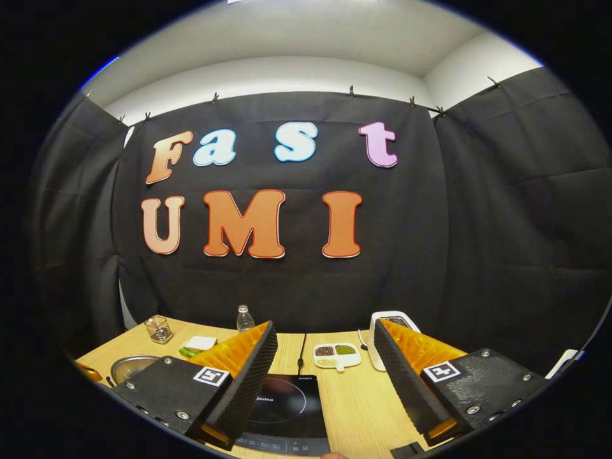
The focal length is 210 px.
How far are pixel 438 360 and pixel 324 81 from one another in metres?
1.474

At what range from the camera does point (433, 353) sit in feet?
0.247

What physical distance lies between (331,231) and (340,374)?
0.624 meters

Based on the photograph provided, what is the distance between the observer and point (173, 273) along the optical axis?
2.643 feet

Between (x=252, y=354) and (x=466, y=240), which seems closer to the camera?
(x=252, y=354)

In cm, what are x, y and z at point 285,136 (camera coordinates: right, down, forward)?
(-10.4, -49.4, 86.3)

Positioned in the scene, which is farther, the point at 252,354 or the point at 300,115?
the point at 300,115

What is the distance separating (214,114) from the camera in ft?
2.835

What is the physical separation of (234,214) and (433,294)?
3.448 ft

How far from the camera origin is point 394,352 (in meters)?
0.090

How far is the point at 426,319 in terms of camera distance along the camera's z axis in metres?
0.833

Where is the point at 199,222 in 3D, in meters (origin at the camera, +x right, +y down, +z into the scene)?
(-0.478, -0.037, 0.825)

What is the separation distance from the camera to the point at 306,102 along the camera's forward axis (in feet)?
2.901

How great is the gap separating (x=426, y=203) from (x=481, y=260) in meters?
0.421

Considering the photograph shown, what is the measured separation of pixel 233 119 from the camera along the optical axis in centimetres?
86.3

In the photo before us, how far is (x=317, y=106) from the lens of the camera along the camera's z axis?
0.884 meters

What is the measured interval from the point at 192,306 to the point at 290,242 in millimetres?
602

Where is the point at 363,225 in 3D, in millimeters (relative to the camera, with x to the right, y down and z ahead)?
(248, -18, 850)

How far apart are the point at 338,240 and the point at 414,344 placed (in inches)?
29.71

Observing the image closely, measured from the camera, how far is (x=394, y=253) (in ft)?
2.793
